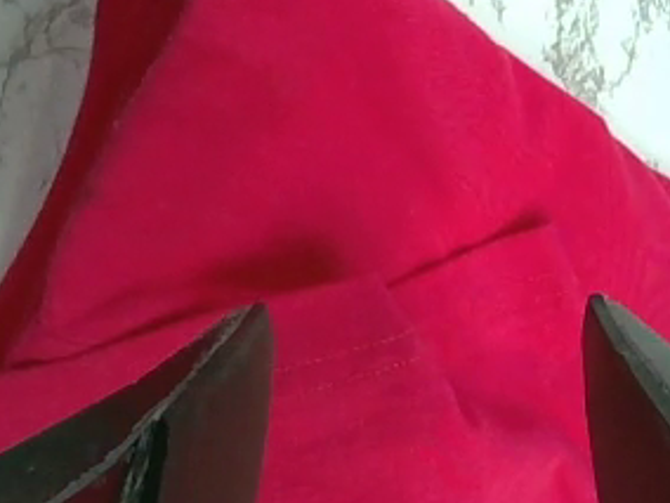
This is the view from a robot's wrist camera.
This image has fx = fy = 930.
**Question:** What's the distance to the flat red cloth near (326, 116) from the camera position?
**Answer:** Approx. 21.8 centimetres.

**Question:** How far from the camera would you say pixel (359, 272) is?
**Answer:** Approx. 23.0 centimetres.

**Question:** Estimate the distance between the camera and pixel (46, 308).
**Answer:** Approx. 19.0 centimetres.

**Question:** farther from camera: pixel (439, 100) or pixel (15, 12)?
**Answer:** Pixel (439, 100).

